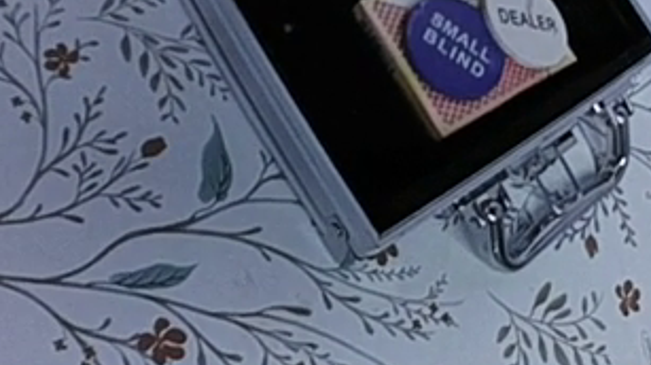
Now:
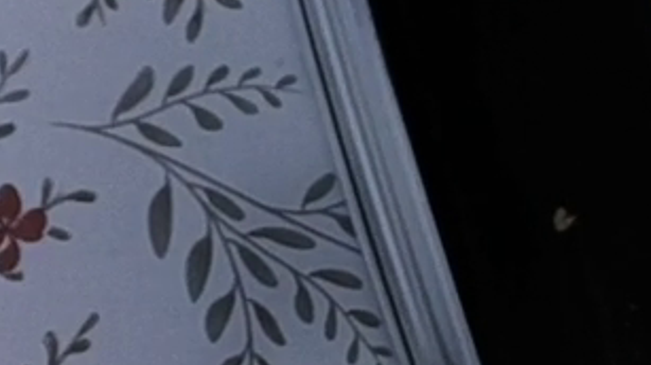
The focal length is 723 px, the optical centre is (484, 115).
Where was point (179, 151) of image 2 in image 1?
[129, 22]
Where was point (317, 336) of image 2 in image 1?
[196, 86]
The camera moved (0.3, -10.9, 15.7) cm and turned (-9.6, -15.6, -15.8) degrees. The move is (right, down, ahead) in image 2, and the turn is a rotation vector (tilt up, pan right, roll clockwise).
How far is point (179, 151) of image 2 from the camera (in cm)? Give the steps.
Match in image 1: (129, 22)
Lens distortion: too large to triangulate
Depth by eye ≈ 10.5 cm
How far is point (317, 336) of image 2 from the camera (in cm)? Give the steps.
Match in image 1: (196, 86)
Lens distortion: too large to triangulate
Depth by eye ≈ 10.9 cm
